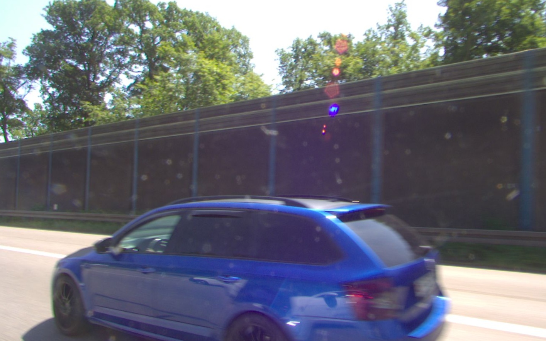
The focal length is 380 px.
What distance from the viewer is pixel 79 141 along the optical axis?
2181 centimetres

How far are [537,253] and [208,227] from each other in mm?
8364

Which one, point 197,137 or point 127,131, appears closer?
point 197,137

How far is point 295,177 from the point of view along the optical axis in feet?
42.9

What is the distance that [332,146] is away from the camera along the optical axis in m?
12.3

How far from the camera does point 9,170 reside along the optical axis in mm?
26563

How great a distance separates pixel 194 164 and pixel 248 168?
2.98m

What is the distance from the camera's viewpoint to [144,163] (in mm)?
18164

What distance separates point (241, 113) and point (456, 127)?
314 inches

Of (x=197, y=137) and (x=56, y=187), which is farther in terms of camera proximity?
(x=56, y=187)

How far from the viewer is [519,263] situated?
7809 millimetres

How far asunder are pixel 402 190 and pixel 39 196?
2198 cm

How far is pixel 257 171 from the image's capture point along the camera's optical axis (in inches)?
557

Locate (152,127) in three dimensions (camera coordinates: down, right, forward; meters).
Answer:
(-1.88, -5.51, 18.14)

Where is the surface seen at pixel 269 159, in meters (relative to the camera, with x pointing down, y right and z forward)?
(-0.38, -0.11, 13.93)

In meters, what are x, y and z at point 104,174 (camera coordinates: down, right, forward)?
(0.22, -8.52, 20.09)

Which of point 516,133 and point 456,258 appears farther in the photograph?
point 516,133

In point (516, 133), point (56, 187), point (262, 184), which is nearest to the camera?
point (516, 133)

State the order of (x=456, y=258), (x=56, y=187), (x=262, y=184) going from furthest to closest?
(x=56, y=187)
(x=262, y=184)
(x=456, y=258)

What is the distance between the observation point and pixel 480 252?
27.6ft

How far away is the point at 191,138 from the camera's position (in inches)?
646

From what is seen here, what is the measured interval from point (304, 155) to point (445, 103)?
15.5 feet

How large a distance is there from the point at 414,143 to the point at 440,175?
45.0 inches
